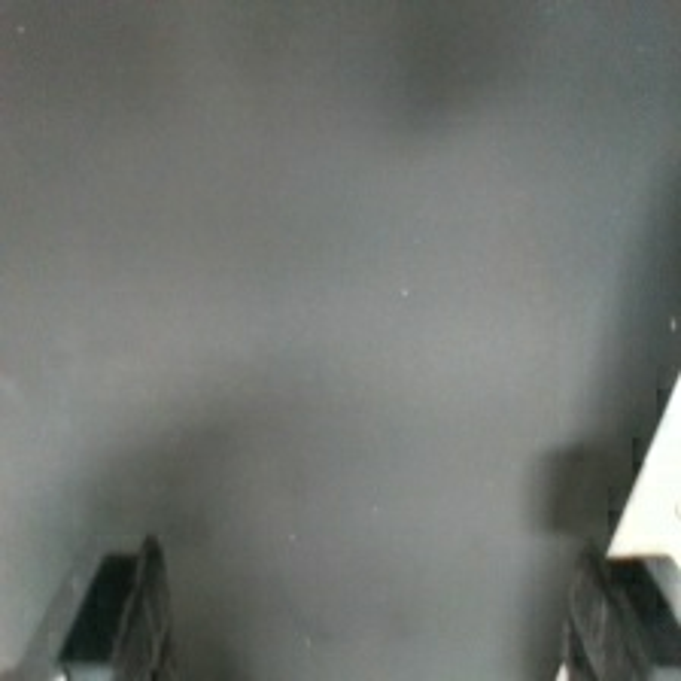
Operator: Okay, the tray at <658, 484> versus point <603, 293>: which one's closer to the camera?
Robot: point <603, 293>
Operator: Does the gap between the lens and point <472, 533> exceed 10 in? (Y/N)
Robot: N
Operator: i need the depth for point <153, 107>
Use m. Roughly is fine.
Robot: 0.11
